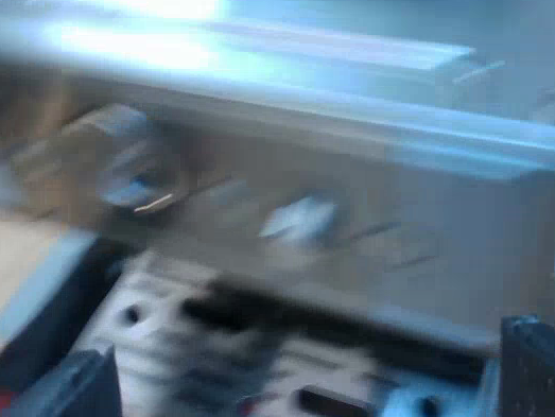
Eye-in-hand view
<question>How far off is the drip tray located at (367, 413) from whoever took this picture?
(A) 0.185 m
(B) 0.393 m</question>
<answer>B</answer>
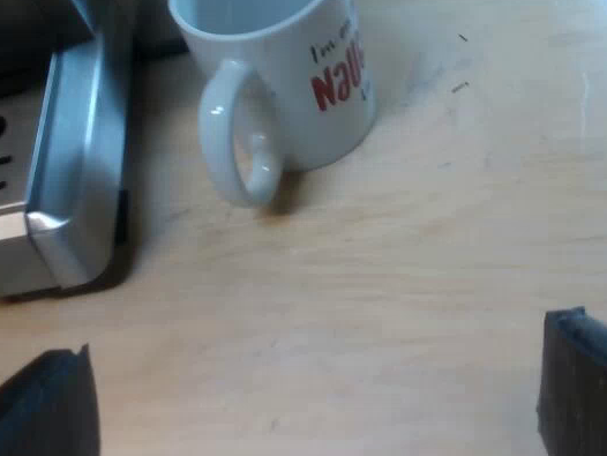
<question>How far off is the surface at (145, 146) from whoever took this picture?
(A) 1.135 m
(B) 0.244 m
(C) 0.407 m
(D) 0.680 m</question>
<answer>C</answer>
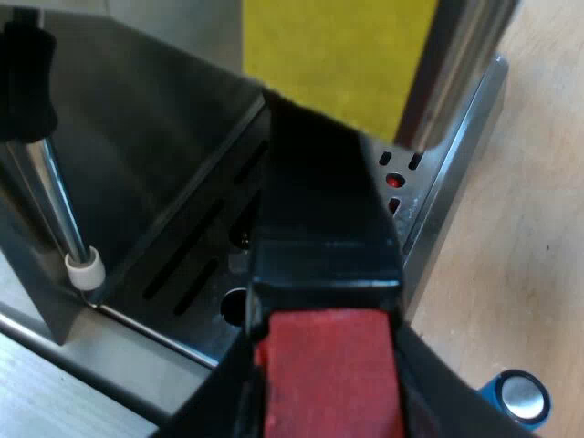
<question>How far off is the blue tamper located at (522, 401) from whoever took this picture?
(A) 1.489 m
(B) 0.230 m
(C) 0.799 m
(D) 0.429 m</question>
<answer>B</answer>
